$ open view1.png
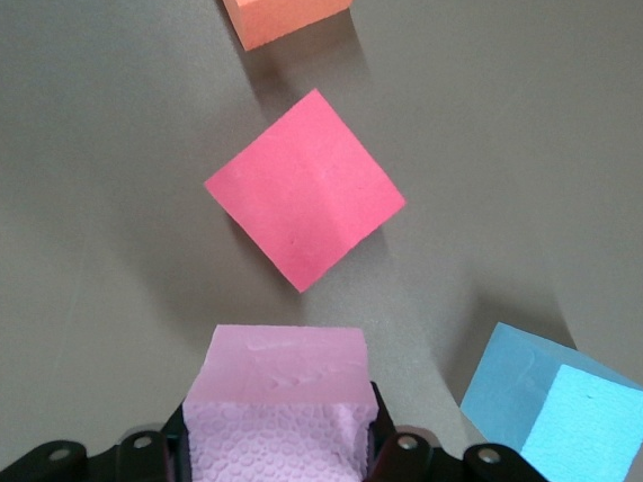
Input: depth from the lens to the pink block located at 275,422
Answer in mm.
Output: 133 millimeters from the camera.
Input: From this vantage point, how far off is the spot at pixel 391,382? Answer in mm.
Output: 259 millimeters or so.
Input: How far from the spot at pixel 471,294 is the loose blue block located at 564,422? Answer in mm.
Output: Straight line: 80 millimeters.
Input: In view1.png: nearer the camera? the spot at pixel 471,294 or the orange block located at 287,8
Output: The orange block located at 287,8 is closest.
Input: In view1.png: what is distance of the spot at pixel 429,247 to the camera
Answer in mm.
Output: It's 251 millimeters away.
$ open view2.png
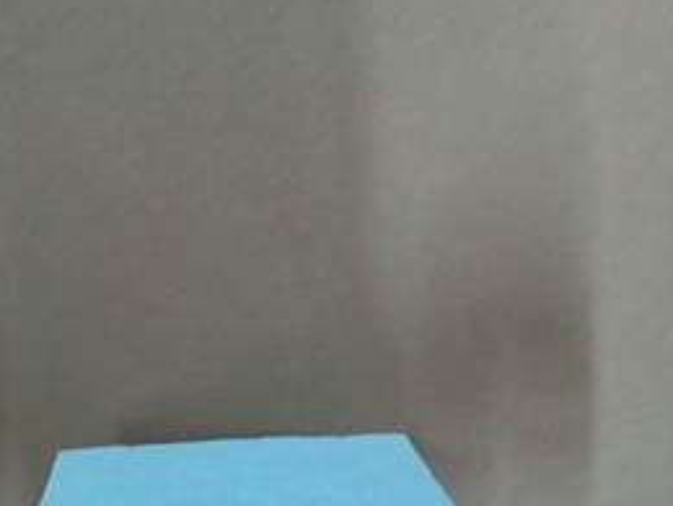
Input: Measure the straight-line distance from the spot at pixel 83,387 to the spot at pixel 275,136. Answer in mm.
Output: Straight line: 54 millimeters.
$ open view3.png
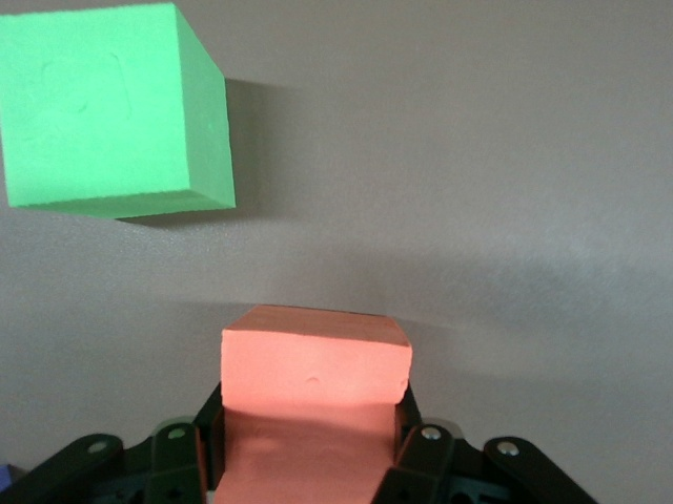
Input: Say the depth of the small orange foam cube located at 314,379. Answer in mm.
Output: Estimated at 132 millimeters.
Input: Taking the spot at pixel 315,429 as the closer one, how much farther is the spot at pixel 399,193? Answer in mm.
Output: Looks like 55 millimeters.
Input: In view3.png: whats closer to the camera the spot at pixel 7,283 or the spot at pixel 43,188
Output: The spot at pixel 43,188 is closest.
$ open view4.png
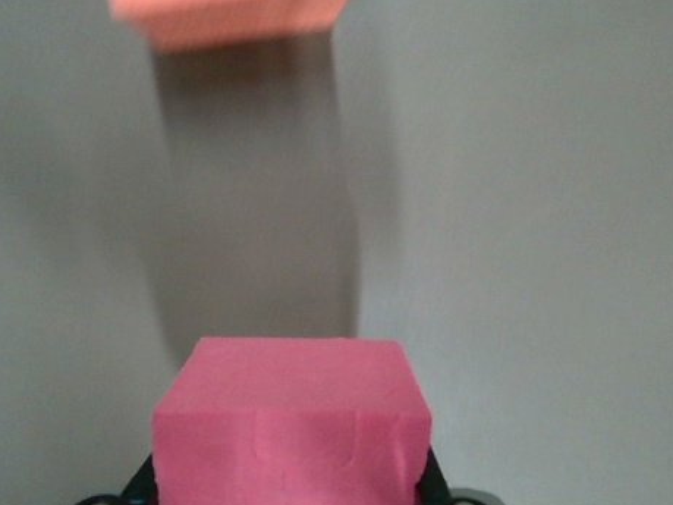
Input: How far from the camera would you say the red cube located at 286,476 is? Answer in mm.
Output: About 119 millimeters from the camera.
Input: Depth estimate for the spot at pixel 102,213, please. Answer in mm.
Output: Approximately 201 millimeters.
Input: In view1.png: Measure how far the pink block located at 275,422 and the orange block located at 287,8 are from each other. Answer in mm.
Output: 169 millimeters
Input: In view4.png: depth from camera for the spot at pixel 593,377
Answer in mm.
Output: That's 232 millimeters.
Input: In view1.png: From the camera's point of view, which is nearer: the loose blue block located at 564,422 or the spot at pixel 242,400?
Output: The closer one is the spot at pixel 242,400.
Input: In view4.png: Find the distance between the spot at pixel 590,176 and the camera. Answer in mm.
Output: Estimated at 215 millimeters.
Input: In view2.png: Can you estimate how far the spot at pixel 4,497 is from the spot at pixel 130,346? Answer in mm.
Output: About 35 millimeters apart.
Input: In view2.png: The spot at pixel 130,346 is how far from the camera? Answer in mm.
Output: It's about 172 millimeters away.
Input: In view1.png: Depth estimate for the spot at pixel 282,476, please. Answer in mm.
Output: Roughly 137 millimeters from the viewpoint.
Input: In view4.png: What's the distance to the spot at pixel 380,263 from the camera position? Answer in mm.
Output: It's roughly 214 millimeters from the lens.
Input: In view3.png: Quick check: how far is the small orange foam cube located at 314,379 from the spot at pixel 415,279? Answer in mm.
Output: Around 79 millimeters.
